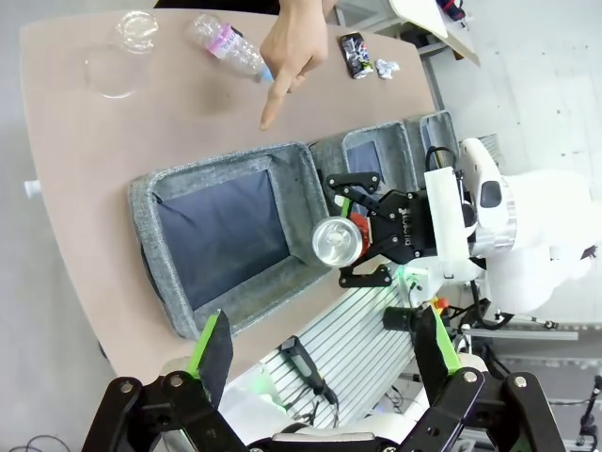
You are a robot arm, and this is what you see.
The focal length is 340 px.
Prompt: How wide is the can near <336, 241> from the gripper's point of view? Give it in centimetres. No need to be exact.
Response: About 5 centimetres.

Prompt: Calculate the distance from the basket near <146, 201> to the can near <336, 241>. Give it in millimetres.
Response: About 207 millimetres.

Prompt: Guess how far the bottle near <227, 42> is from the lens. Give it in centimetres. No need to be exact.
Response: About 47 centimetres.

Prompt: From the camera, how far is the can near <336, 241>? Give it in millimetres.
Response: About 329 millimetres.

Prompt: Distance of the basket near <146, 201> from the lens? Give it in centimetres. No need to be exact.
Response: About 34 centimetres.

